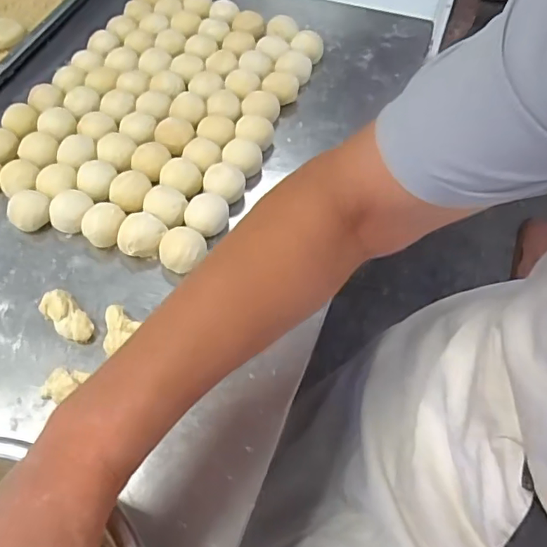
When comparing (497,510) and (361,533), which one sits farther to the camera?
(361,533)

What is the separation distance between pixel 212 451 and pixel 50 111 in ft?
1.39

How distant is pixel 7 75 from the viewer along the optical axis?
0.64 meters

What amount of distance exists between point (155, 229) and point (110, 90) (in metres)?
0.23

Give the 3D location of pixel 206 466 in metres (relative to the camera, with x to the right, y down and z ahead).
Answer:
(-0.056, 0.154, 0.423)

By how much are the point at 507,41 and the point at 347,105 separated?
1.375 feet

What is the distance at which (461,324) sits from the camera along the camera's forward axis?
0.50 metres

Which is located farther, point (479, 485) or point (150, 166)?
point (150, 166)

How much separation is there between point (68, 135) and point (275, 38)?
0.984ft

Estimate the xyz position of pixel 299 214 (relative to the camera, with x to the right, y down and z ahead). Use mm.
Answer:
(16, -39, 335)

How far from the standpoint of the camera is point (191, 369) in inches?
11.94

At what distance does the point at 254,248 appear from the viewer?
1.072 feet

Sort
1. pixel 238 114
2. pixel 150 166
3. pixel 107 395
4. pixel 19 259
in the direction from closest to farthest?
pixel 107 395 < pixel 19 259 < pixel 150 166 < pixel 238 114

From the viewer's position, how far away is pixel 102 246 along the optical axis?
0.51 metres

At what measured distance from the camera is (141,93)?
0.61 meters

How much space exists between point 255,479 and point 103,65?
0.54m

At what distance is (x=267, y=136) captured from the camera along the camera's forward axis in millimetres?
603

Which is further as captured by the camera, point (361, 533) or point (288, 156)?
point (288, 156)

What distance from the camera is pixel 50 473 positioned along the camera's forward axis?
262mm

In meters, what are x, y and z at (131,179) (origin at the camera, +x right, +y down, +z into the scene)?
(-0.157, -0.104, 0.541)

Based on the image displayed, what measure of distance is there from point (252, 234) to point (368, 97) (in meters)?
0.42

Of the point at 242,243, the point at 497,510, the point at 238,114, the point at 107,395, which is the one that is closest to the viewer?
the point at 107,395

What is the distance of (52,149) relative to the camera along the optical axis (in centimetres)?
56.4
